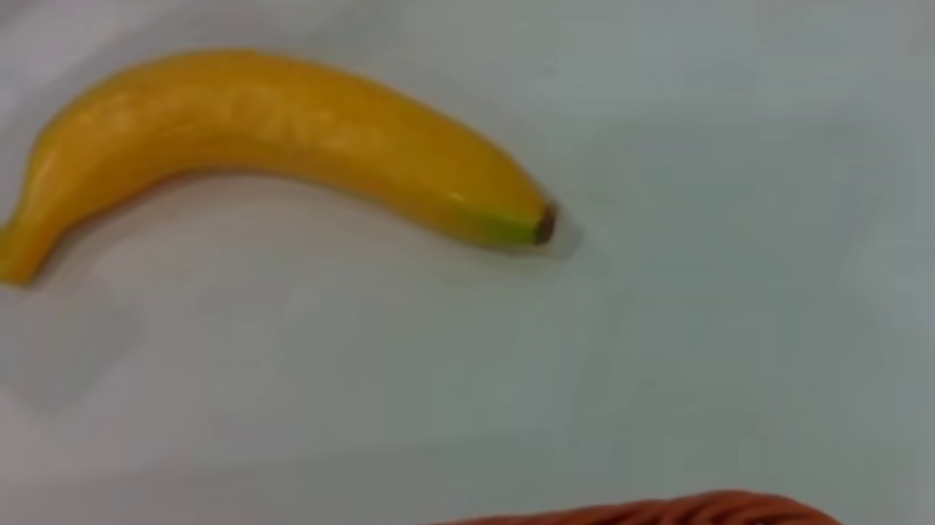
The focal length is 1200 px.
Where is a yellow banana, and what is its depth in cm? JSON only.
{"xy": [271, 126], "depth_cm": 37.2}
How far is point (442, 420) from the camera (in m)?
0.363
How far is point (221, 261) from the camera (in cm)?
38.9
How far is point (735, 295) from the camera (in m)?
0.372
